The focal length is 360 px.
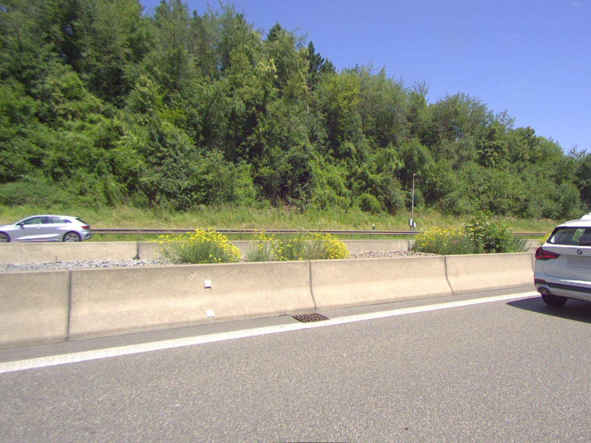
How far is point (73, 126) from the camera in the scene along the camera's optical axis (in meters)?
32.6

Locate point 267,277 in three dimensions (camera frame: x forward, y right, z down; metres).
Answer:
(5.99, -0.46, 0.88)

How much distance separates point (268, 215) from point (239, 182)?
6152 millimetres

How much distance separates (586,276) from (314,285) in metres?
4.12

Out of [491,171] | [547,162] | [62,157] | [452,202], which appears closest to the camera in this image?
[62,157]

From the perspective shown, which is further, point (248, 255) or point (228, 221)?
point (228, 221)

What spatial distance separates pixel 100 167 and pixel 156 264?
28710mm

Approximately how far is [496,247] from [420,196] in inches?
1332

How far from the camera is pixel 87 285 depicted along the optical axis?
4.81m

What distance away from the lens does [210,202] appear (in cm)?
3272

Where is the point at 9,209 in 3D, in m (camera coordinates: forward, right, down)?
(24.14, -18.17, -0.71)

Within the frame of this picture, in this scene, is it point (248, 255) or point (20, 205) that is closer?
point (248, 255)

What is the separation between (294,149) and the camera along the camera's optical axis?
3827 cm

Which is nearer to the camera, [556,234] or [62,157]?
[556,234]

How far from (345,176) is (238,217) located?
18.0 metres

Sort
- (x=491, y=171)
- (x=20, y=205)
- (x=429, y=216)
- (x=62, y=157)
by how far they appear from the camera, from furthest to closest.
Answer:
(x=491, y=171) → (x=429, y=216) → (x=62, y=157) → (x=20, y=205)

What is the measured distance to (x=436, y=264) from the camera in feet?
25.8

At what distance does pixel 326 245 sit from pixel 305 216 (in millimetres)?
26992

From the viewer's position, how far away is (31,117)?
97.6 feet

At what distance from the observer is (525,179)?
57.4m

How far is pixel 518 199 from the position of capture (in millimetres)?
55161

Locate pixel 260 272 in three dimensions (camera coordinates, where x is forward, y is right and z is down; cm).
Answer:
(596, -57, 79)

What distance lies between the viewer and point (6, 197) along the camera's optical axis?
25460 mm
